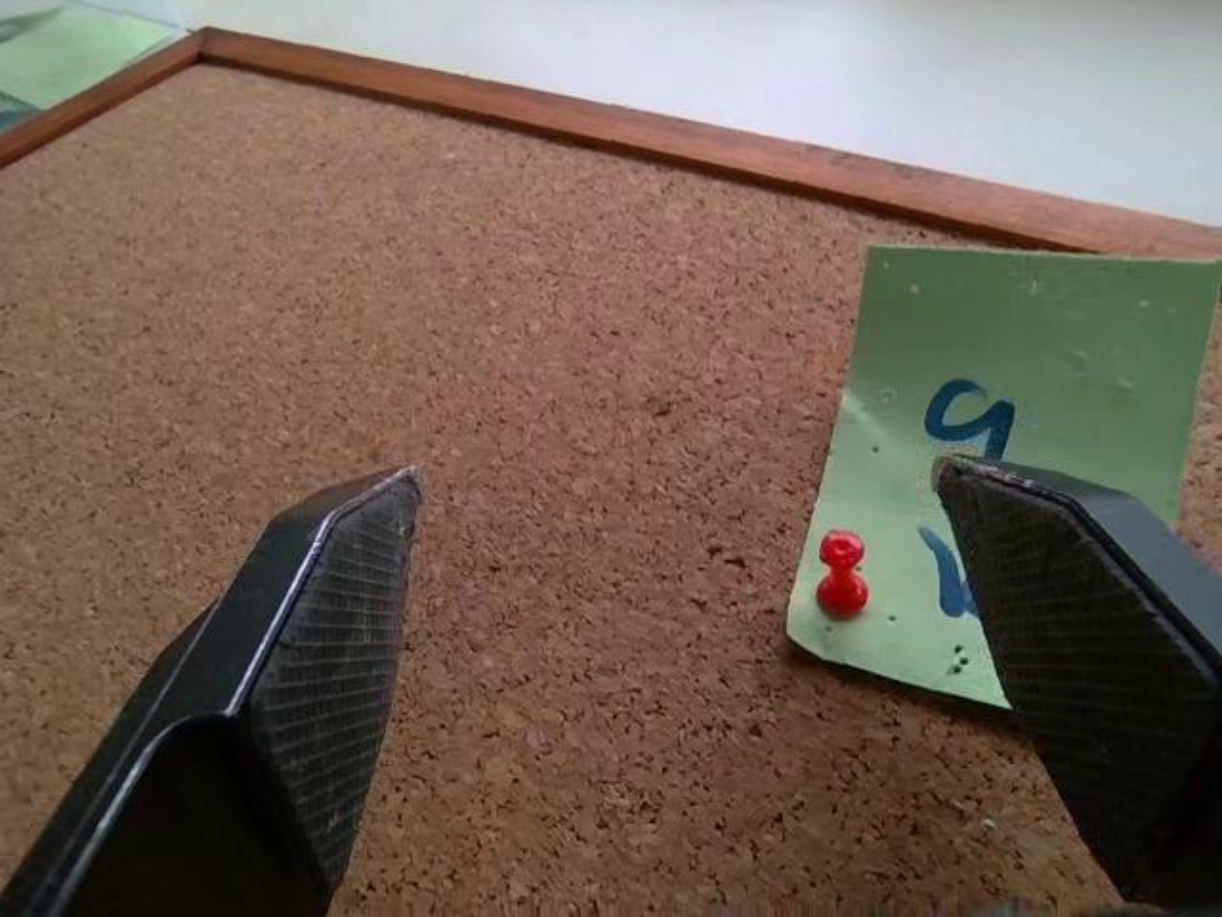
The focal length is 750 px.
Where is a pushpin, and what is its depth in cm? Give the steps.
Pixel: (844, 574)
Opposite edges: (842, 530), (842, 618)
Size in the image = 618 − 530 = 88 px
Actual size ≈ 1.3 cm
Distance = focal length × actual size ÷ size in the image = 750 × 1.3 ÷ 88 = 11.1 cm
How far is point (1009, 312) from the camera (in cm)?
12.5
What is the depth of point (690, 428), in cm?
14.0
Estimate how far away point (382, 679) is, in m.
0.083
